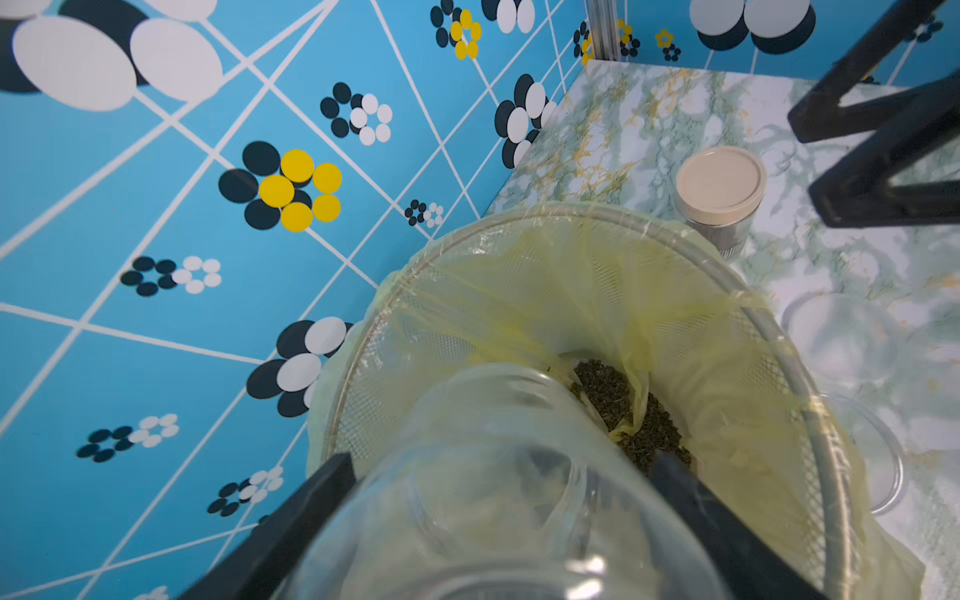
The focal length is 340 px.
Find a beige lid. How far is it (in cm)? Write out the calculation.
Position in the image: (721, 178)
Edge pixels: (721, 146), (721, 225)
Span in pixels = 225 - 146 = 79 px
Physical span ≈ 7.8 cm
Depth = focal length · physical span / span in pixels = 340 · 7.8 / 79 = 33.6 cm
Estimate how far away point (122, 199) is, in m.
0.285
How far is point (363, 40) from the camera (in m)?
0.372
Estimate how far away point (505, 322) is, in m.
0.325
